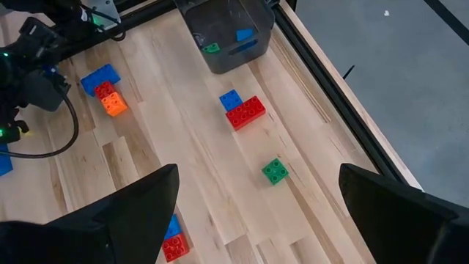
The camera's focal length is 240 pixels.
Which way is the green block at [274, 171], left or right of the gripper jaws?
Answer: right
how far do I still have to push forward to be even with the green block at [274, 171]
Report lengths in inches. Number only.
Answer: 9.4
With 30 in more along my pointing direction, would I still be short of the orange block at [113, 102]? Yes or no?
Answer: No.
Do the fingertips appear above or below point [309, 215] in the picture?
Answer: Above.
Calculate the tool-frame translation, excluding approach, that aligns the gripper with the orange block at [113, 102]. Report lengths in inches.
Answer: left by 9.6, then down by 1.8
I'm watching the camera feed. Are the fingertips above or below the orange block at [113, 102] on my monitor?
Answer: Below.
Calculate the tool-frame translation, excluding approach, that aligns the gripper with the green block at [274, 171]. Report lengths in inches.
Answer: right by 1.8, then down by 5.3
